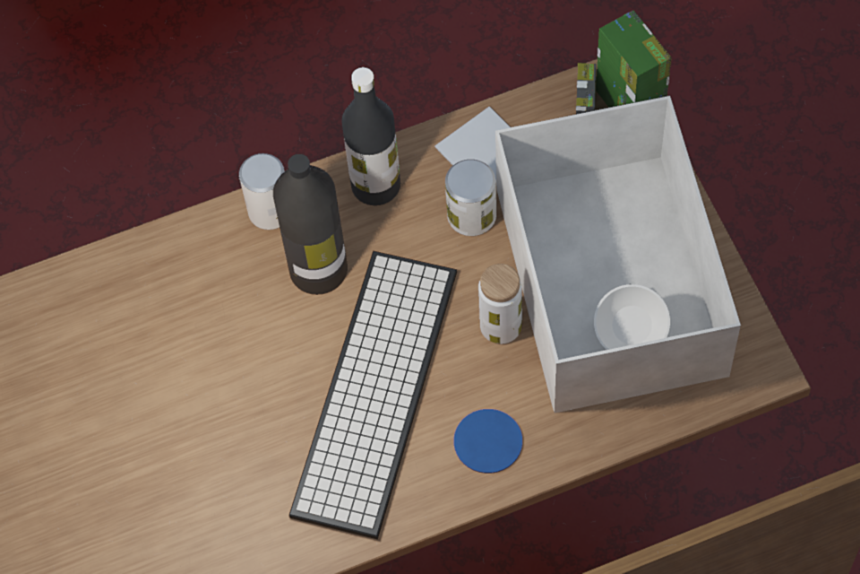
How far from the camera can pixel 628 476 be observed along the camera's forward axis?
3.850 metres

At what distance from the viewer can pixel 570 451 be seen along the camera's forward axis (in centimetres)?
297.8

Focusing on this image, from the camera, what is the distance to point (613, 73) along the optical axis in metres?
3.139

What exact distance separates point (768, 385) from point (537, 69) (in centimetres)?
140.2

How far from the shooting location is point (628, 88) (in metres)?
3.113

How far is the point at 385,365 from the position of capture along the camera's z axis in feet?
9.958

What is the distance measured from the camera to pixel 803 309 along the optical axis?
399.1 centimetres

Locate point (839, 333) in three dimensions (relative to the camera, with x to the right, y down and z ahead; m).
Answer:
(0.778, 0.088, 3.965)

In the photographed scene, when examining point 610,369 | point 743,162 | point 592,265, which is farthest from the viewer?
point 743,162

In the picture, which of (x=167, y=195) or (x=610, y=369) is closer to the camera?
(x=610, y=369)

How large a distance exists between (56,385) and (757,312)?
3.385 ft

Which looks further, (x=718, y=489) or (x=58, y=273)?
(x=718, y=489)

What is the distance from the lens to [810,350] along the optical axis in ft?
12.965

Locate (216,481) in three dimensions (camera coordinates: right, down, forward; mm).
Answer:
(-305, 276, 2979)

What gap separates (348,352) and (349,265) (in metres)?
0.151

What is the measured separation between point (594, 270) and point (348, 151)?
0.405 m

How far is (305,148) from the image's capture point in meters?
4.196
